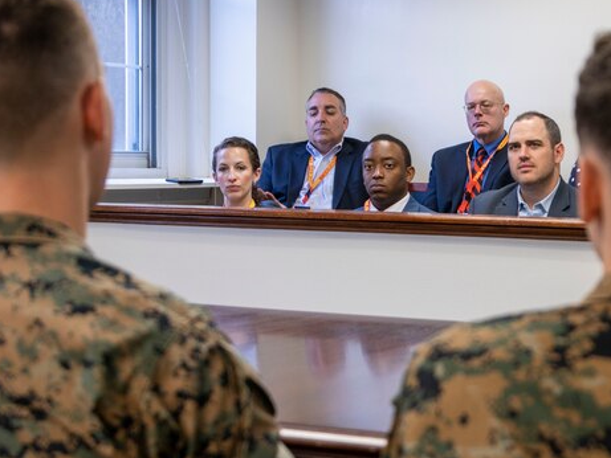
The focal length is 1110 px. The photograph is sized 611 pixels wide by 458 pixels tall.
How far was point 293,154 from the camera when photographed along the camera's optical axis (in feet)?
22.5

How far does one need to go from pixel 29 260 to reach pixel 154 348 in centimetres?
18

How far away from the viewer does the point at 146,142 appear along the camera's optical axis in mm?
7358

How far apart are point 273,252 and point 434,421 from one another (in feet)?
9.21

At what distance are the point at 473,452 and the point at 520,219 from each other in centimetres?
247

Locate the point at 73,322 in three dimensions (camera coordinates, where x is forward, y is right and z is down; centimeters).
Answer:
(111, -23, 9)

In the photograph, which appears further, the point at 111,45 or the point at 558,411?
the point at 111,45

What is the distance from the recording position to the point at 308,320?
2.47 metres

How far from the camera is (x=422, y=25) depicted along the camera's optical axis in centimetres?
726

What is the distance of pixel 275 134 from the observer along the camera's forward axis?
744cm

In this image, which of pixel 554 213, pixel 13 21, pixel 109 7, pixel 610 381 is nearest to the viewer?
pixel 610 381

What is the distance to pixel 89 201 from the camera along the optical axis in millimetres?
1291

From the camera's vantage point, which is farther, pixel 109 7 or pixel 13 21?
pixel 109 7

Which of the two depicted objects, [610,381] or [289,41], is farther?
[289,41]

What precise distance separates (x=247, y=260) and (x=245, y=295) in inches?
4.9

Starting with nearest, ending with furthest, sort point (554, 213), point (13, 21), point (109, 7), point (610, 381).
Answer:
point (610, 381) → point (13, 21) → point (554, 213) → point (109, 7)

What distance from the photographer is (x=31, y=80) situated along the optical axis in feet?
3.94

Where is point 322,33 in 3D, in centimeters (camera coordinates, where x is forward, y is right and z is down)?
(768, 12, -136)

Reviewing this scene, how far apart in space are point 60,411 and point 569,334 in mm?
498

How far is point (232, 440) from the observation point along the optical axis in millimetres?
1123

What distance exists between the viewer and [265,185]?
22.6ft

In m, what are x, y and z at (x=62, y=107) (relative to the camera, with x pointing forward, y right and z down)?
(1.22, -0.27, -0.13)

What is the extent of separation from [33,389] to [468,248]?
8.35ft
